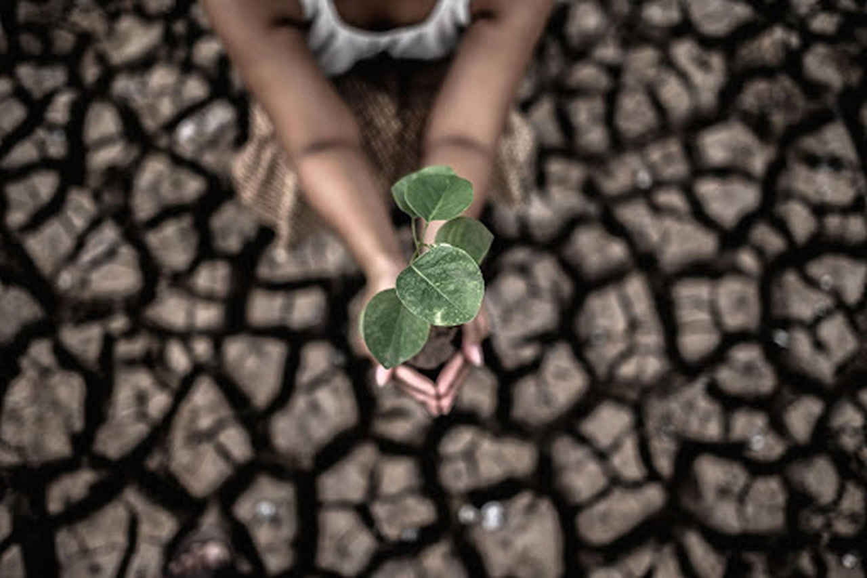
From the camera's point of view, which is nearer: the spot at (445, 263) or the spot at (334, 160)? the spot at (445, 263)
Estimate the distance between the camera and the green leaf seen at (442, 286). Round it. 63 cm
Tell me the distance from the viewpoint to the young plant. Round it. 64 cm
